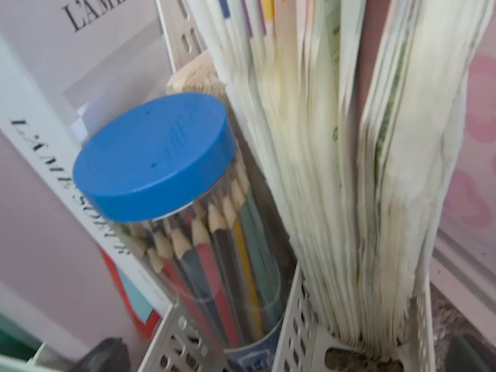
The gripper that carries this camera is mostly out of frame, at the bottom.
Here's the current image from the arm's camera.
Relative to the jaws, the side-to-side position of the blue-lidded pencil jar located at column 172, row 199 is 42 millimeters left.
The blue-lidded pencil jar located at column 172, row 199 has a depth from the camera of 124 millimeters.
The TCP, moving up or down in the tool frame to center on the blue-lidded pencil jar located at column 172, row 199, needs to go 23 millimeters up.
